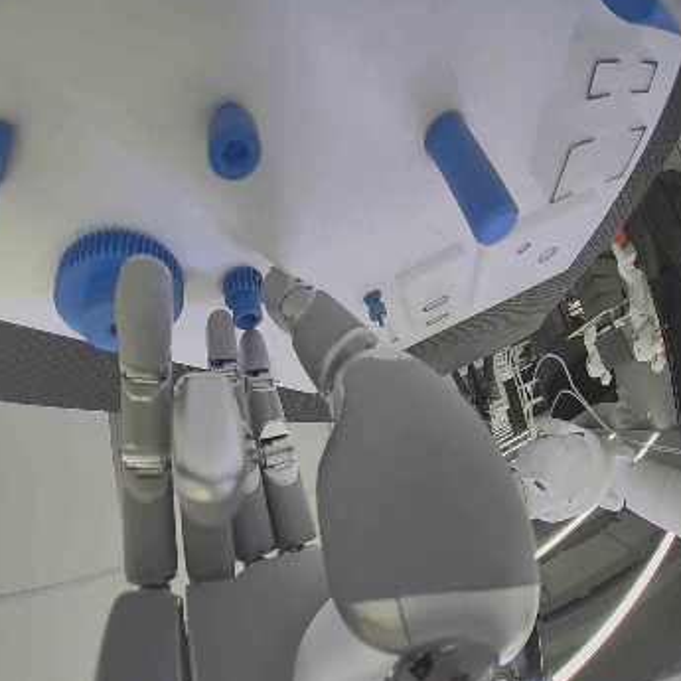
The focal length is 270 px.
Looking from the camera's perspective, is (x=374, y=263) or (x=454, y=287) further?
(x=454, y=287)

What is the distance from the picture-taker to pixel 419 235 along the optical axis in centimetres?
16.3

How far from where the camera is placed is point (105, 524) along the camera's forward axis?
616 mm

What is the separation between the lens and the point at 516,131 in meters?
0.098

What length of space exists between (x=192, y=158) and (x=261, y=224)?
0.041 metres

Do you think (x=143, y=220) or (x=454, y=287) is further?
(x=454, y=287)

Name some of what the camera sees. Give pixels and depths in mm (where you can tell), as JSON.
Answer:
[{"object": "blue gear", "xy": [83, 287]}, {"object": "blue peg", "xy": [233, 143], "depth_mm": 60}, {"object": "blue cylinder", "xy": [470, 176], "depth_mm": 76}]

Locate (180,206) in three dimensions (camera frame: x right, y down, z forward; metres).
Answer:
(-0.061, -0.045, 0.090)

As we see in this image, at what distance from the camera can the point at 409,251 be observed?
17.5 centimetres

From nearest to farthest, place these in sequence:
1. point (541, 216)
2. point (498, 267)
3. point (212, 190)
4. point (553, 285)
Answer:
point (212, 190) → point (541, 216) → point (498, 267) → point (553, 285)

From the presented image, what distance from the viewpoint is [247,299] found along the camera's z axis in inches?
5.23

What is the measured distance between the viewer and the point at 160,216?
0.292 ft

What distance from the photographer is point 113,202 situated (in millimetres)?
73

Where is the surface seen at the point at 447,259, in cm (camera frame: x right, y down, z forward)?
(7.8, -4.9, 18.8)

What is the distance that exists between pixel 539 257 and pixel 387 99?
0.234 metres

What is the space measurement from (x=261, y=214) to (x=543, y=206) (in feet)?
0.628

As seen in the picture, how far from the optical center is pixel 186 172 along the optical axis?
0.239 feet

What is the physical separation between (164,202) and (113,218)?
2.2 centimetres
